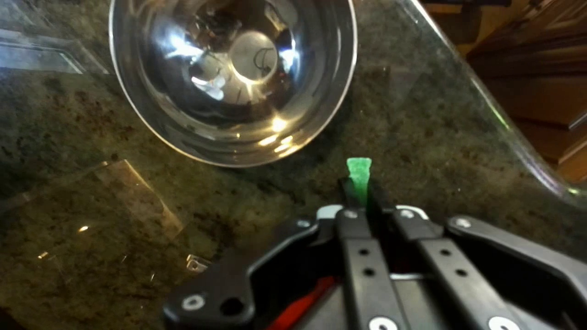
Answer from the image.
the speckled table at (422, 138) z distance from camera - 228 mm
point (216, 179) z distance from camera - 246 mm
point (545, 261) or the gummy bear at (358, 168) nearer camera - point (545, 261)
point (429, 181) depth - 235 mm
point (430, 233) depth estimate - 112 mm
